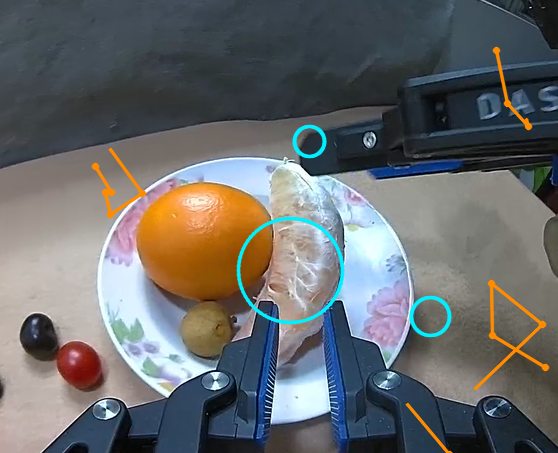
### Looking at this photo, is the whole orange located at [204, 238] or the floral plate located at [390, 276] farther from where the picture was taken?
The floral plate.

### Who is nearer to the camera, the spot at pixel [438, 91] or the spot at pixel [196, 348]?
The spot at pixel [438, 91].

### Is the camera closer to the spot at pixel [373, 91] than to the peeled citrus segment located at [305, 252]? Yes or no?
No.

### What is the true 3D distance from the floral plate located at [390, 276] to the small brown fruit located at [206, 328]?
About 110 mm.

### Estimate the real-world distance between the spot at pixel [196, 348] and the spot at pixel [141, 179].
About 156 mm.

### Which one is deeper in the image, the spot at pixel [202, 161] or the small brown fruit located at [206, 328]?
The spot at pixel [202, 161].

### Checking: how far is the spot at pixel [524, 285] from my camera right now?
About 244 mm.

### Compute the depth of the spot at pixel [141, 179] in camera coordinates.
About 269 mm.

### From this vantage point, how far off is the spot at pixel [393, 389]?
About 73 mm.

